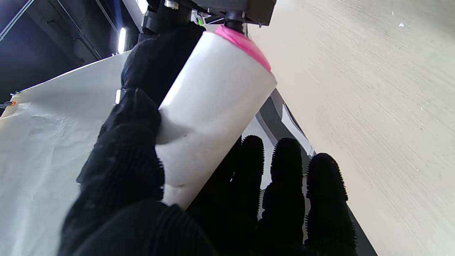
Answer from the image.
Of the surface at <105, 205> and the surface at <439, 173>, the surface at <439, 173> is lower.
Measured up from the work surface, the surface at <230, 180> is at 0.215m.
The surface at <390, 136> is 0.000m above the work surface.
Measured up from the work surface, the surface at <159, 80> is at 0.246m.
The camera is 0.209m above the work surface.
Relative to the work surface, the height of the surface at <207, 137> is 0.219m.
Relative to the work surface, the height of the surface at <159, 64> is 0.242m.
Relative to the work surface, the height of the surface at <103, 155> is 0.250m.
